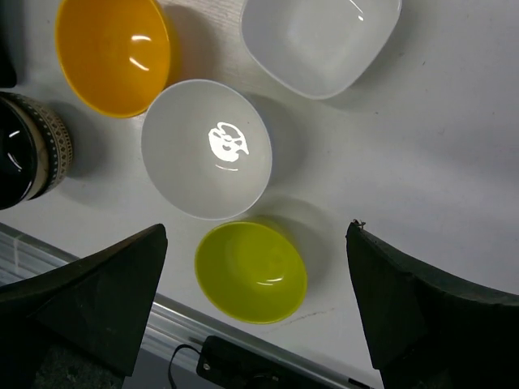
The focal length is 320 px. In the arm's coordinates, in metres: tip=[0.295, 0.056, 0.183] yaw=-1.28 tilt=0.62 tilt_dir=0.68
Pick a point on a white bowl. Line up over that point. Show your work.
White bowl: at (206, 143)
Where the gripper would land: (308, 159)
Error right in the image ≈ -0.106 m
Error up in the image ≈ 0.012 m
Image right, in the arm's axes = (cos(yaw), sin(yaw)) = (cos(-1.28), sin(-1.28)) = (0.287, -0.958)
Image up, in the arm's axes = (-sin(yaw), cos(yaw)) = (0.958, 0.287)
Move = error right · image right + error up · image up = -0.106 · (0.287, -0.958) + 0.012 · (0.958, 0.287) = (-0.019, 0.105) m
Target = tip + move = (0.295, 0.056) + (-0.019, 0.105) = (0.276, 0.161) m
Distance to move = √((-0.019)² + 0.105²) = 0.107 m
Lined up to begin with (within 0.02 m)? 0.107 ≥ 0.02, so no
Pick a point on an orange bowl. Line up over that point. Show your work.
Orange bowl: at (117, 46)
Where the gripper would land: (308, 159)
Error right in the image ≈ -0.181 m
Error up in the image ≈ 0.104 m
Image right, in the arm's axes = (cos(yaw), sin(yaw)) = (cos(-1.28), sin(-1.28)) = (0.287, -0.958)
Image up, in the arm's axes = (-sin(yaw), cos(yaw)) = (0.958, 0.287)
Move = error right · image right + error up · image up = -0.181 · (0.287, -0.958) + 0.104 · (0.958, 0.287) = (0.048, 0.203) m
Target = tip + move = (0.295, 0.056) + (0.048, 0.203) = (0.343, 0.259) m
Distance to move = √(0.048² + 0.203²) = 0.209 m
Lined up to begin with (within 0.02 m)? 0.209 ≥ 0.02, so no
